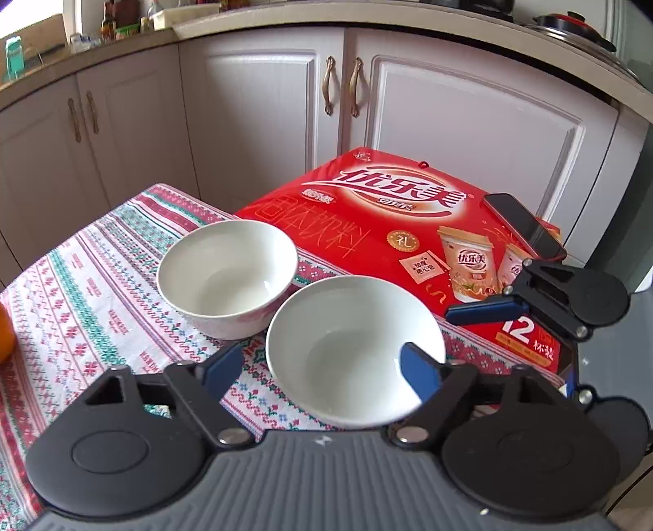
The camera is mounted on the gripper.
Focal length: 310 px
Input: Where in the image can you see a phone?
Output: [527, 229]
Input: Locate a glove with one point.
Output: not visible
Input: Find a patterned tablecloth and give the pixel.
Output: [94, 286]
